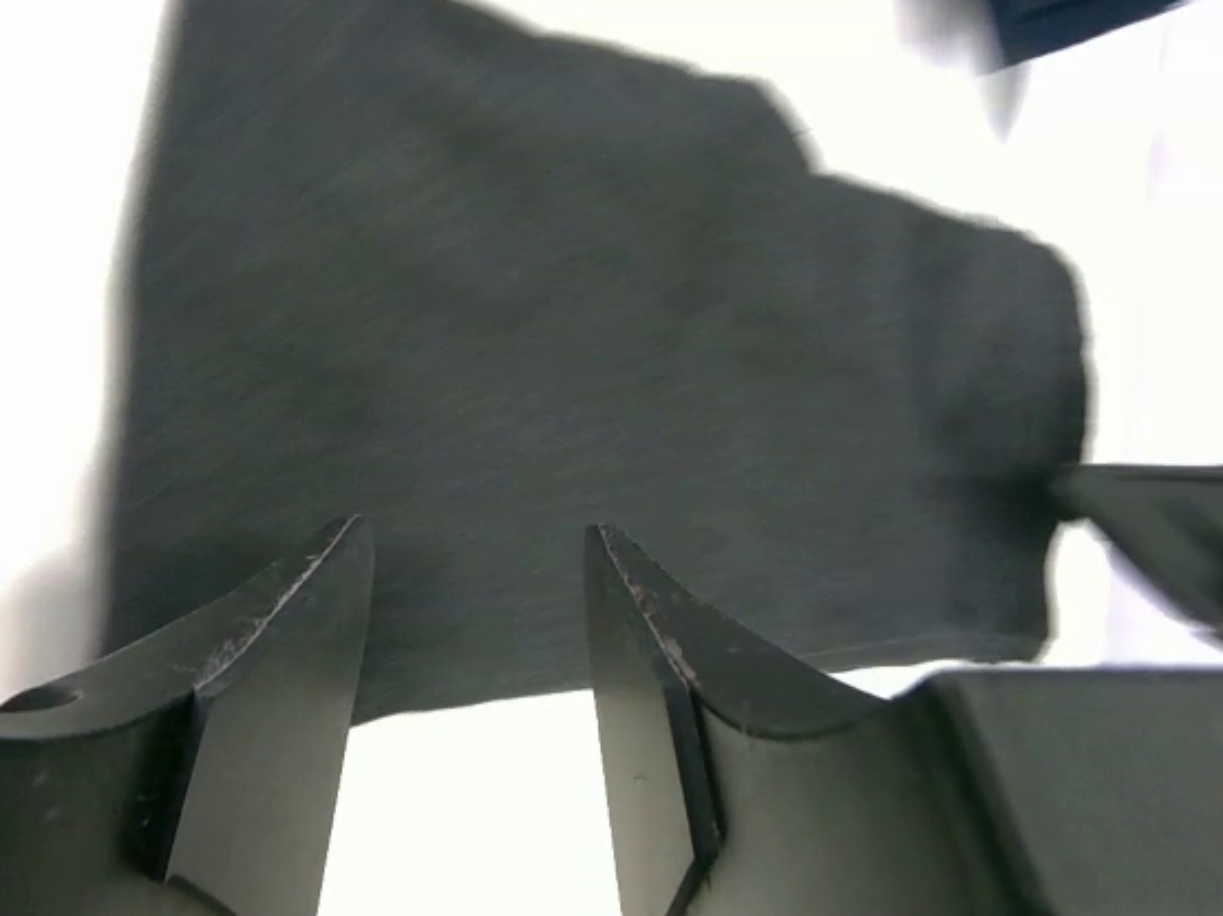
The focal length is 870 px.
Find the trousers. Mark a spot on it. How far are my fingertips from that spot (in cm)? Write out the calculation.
Where the fingertips would meet: at (478, 538), depth ≈ 14.9 cm
Trousers: at (586, 338), depth ≈ 25.0 cm
Ahead = object depth − fingertip depth = 25.0 − 14.9 = 10.1 cm
Right of the fingertips ≈ 2.7 cm
Down from the fingertips ≈ -4.6 cm
Total distance = √(ahead² + right² + down²) = √(10.1² + 2.7² + (-4.6)²) = 11.4 cm
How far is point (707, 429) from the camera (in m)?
0.29
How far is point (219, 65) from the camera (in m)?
0.19
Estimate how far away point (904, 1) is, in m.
0.44
